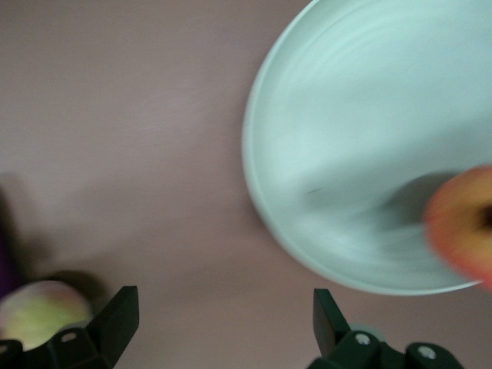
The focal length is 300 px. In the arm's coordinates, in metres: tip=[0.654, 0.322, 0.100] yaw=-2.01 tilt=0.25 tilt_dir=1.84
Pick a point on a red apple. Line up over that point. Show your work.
Red apple: at (465, 223)
Going straight down, the gripper lands at: (257, 222)
Offset right in the picture ≈ 0.130 m
Offset up in the picture ≈ 0.034 m
Picture right, in the arm's axes = (cos(yaw), sin(yaw)) = (cos(-2.01), sin(-2.01)) = (-0.425, -0.905)
Picture up, in the arm's axes = (-sin(yaw), cos(yaw)) = (0.905, -0.425)
Move = offset right · picture right + offset up · picture up = 0.130 · (-0.425, -0.905) + 0.034 · (0.905, -0.425) = (-0.024, -0.132) m
New position = tip + move = (0.654, 0.322) + (-0.024, -0.132) = (0.630, 0.190) m
Length of the move = √((-0.024)² + (-0.132)²) = 0.134 m
Lined up before moving (within 0.02 m)? 0.134 ≥ 0.02, so no
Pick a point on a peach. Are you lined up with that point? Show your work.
Peach: at (38, 316)
Going straight down, the gripper lands at: (257, 222)
Offset right in the picture ≈ -0.187 m
Offset up in the picture ≈ -0.078 m
Picture right, in the arm's axes = (cos(yaw), sin(yaw)) = (cos(-2.01), sin(-2.01)) = (-0.425, -0.905)
Picture up, in the arm's axes = (-sin(yaw), cos(yaw)) = (0.905, -0.425)
Move = offset right · picture right + offset up · picture up = -0.187 · (-0.425, -0.905) + (-0.078) · (0.905, -0.425) = (0.009, 0.202) m
New position = tip + move = (0.654, 0.322) + (0.009, 0.202) = (0.663, 0.524) m
Length of the move = √(0.009² + 0.202²) = 0.202 m
Lined up (within 0.02 m)? 0.202 ≥ 0.02, so no
